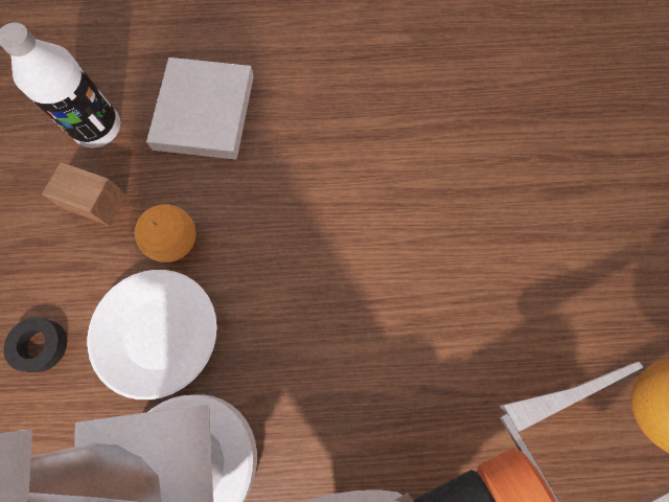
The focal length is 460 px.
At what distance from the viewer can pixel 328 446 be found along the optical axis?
506mm

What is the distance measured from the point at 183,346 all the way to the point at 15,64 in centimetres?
34.6

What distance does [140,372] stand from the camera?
521 mm

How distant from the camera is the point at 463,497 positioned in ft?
1.199

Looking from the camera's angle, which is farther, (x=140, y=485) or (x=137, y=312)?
(x=137, y=312)

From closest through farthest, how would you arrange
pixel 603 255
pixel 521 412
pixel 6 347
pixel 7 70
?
pixel 521 412 < pixel 6 347 < pixel 603 255 < pixel 7 70

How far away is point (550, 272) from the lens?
1.837ft

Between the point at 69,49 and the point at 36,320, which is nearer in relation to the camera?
the point at 36,320

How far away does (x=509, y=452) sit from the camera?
0.387 metres

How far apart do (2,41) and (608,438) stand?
754mm

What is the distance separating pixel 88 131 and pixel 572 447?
67.6 centimetres

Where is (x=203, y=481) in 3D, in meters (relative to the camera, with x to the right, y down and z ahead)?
(-0.103, 0.181, 0.364)

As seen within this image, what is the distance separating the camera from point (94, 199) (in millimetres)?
534

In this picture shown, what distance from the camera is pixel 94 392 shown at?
1.714 feet

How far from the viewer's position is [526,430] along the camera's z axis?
1.673 feet

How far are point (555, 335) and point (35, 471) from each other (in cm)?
51.0

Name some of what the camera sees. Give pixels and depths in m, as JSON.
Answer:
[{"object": "bottle", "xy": [60, 87], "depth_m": 0.500}, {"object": "plate", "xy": [152, 335], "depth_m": 0.536}, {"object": "box", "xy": [201, 108], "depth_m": 0.599}]

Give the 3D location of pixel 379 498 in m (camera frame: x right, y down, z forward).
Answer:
(0.040, 0.215, 0.402)
